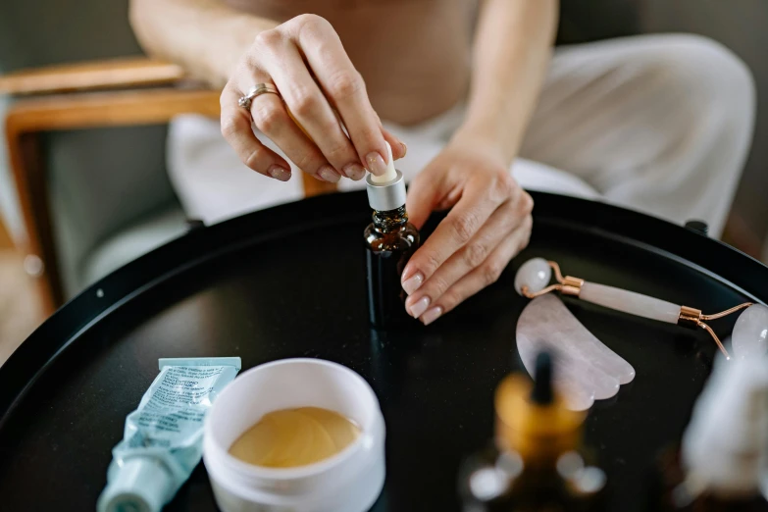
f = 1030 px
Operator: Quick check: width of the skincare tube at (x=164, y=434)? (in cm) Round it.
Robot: Approximately 4 cm.
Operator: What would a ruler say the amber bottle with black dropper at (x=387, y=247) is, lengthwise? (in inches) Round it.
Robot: Roughly 4 in at its longest.
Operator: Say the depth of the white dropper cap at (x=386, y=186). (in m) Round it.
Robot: The depth is 0.51 m.
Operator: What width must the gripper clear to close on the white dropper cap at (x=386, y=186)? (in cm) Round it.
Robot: Roughly 2 cm.
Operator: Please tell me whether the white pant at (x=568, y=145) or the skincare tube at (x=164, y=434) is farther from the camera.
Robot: The white pant, it's more distant.
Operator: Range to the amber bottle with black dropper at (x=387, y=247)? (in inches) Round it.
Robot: The depth is 21 in.
